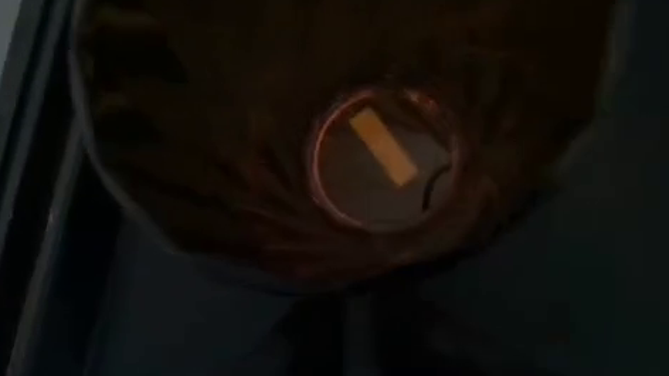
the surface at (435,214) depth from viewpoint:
15.2 cm
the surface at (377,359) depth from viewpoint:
16.3 cm
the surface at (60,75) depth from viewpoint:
19.4 cm
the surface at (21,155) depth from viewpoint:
19.0 cm
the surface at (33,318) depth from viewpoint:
18.2 cm
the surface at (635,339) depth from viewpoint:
14.7 cm
